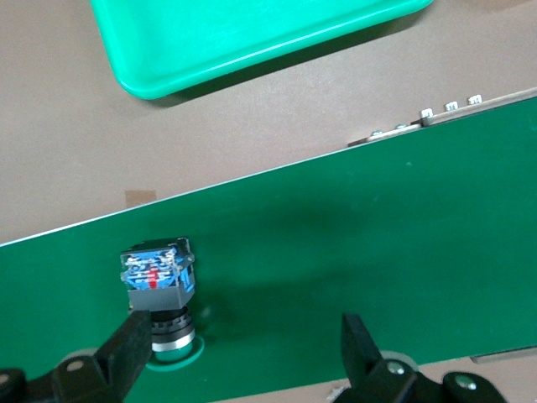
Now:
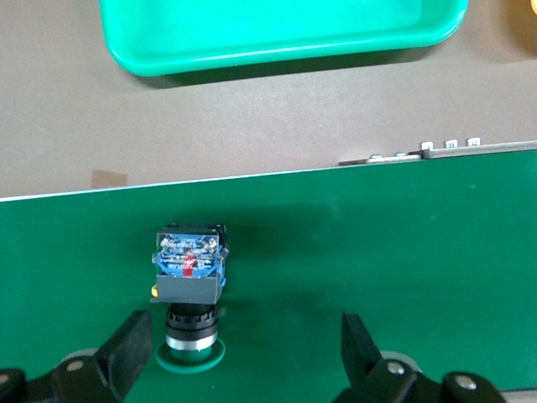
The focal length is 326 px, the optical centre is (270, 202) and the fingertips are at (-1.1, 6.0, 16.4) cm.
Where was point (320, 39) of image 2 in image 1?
[307, 29]
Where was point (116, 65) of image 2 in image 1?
[127, 94]
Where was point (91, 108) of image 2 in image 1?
[113, 137]
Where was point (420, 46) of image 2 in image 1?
[409, 13]
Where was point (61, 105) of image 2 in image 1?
[89, 139]
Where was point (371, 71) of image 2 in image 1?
[364, 49]
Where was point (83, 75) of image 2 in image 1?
[102, 109]
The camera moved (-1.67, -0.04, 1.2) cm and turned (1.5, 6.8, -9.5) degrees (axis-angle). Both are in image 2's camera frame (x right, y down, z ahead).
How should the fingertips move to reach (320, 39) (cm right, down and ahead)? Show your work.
Match in image 1: (307, 29)
Lens distortion: small
Corrected for the turn = (307, 29) rotated by (-1.5, -6.8, 9.5) degrees = (295, 47)
Parallax in x = 295 − 320 = -25 px
Pixels from centre = 295 − 270 = 25 px
Depth = (focal length × move right − pixels from centre × move ahead) ÷ parallax = (326 × (-1.67) − 25 × 1.2) ÷ (-25) = (-544.42 − 30) ÷ (-25) = -574.42 ÷ (-25) = 23.0 cm
Right of the camera ≈ 3.5 cm
Down from the camera ≈ -11.7 cm
Offset = (right, down, depth) − fingertips = (3.5, -11.7, 23.0) − (-1.1, 6.0, 16.4) = (4.6, -17.7, 6.6) cm
Between the fingers? no
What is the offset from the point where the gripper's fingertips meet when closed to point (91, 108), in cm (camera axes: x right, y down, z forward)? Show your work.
Match in image 1: (113, 137)
Lens distortion: small, but the parallax is too slight for a reliable depth
Depth ≈ 25.7 cm
Right of the camera ≈ -14.3 cm
Down from the camera ≈ -7.5 cm
Offset = (right, down, depth) − fingertips = (-14.3, -7.5, 25.7) − (-1.1, 6.0, 16.4) = (-13.2, -13.5, 9.3) cm
Between the fingers? no
